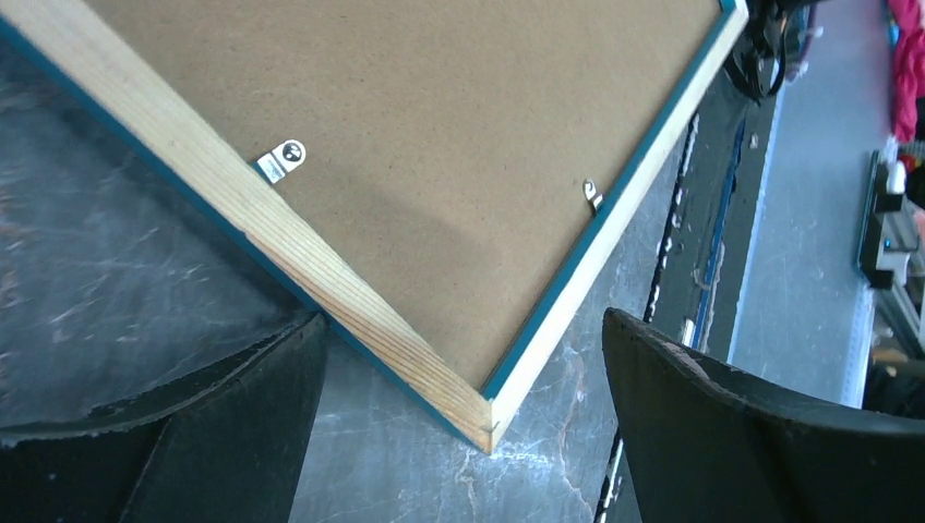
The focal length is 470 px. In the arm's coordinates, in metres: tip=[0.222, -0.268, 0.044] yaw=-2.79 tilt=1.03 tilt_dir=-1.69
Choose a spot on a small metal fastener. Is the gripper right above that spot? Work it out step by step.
Small metal fastener: pixel (592, 195)
Spot straight below the gripper: (414, 312)
Offset right in the image ≈ 0.104 m
Offset up in the image ≈ 0.050 m
Image right, in the arm's axes = (cos(yaw), sin(yaw)) = (cos(-2.79), sin(-2.79)) = (-0.939, -0.344)
Image up, in the arm's axes = (-sin(yaw), cos(yaw)) = (0.344, -0.939)
Move = offset right * image right + offset up * image up = 0.104 * (-0.939, -0.344) + 0.050 * (0.344, -0.939) = (-0.080, -0.083) m
Goal = tip + move = (0.222, -0.268) + (-0.080, -0.083) = (0.142, -0.351) m
Distance to move = sqrt((-0.080)^2 + (-0.083)^2) = 0.115 m
Lined up (within 0.02 m)? 0.115 >= 0.02, so no
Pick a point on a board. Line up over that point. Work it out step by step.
Board: pixel (460, 106)
Spot straight below the gripper: (414, 312)
Offset right in the image ≈ 0.021 m
Offset up in the image ≈ 0.080 m
Image right, in the arm's axes = (cos(yaw), sin(yaw)) = (cos(-2.79), sin(-2.79)) = (-0.939, -0.344)
Image up, in the arm's axes = (-sin(yaw), cos(yaw)) = (0.344, -0.939)
Move = offset right * image right + offset up * image up = 0.021 * (-0.939, -0.344) + 0.080 * (0.344, -0.939) = (0.008, -0.082) m
Goal = tip + move = (0.222, -0.268) + (0.008, -0.082) = (0.230, -0.350) m
Distance to move = sqrt(0.008^2 + (-0.082)^2) = 0.082 m
Already lined up (within 0.02 m)? 0.082 >= 0.02, so no
